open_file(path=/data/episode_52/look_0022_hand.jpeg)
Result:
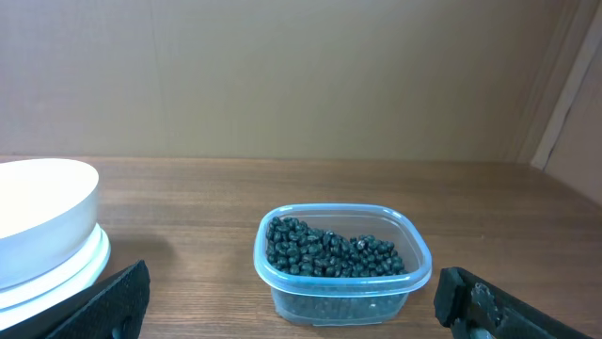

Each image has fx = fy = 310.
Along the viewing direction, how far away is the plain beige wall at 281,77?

56.6 cm.

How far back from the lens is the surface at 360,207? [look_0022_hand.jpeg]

34.3 cm.

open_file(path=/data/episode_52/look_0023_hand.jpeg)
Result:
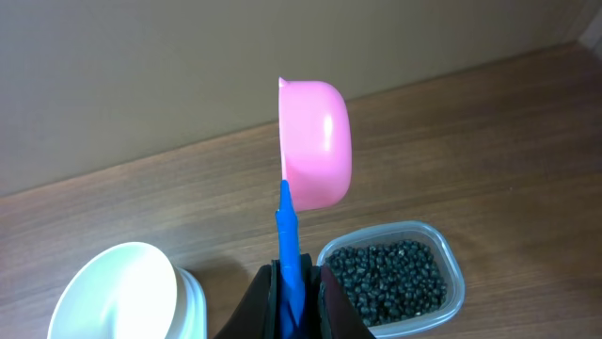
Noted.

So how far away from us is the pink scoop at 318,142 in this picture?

12.4 cm.

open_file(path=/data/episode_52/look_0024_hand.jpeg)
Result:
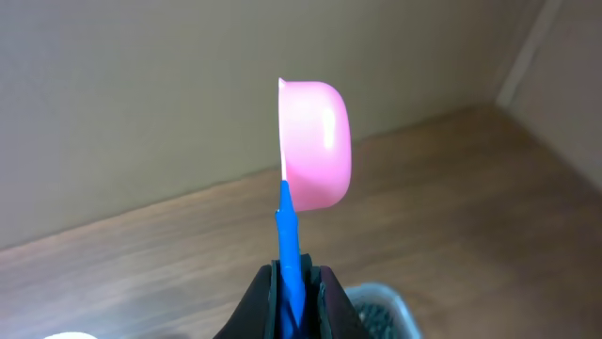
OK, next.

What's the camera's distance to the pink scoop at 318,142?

12.8 cm.

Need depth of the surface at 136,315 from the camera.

45.9 cm.

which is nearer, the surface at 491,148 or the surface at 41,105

The surface at 41,105.

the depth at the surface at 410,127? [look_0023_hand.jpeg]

54.1 cm.

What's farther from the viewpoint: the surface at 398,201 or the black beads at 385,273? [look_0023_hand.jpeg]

The surface at 398,201.

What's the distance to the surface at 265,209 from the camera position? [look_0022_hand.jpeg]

46.4 cm.

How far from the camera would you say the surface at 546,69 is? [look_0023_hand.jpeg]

54.9 cm.

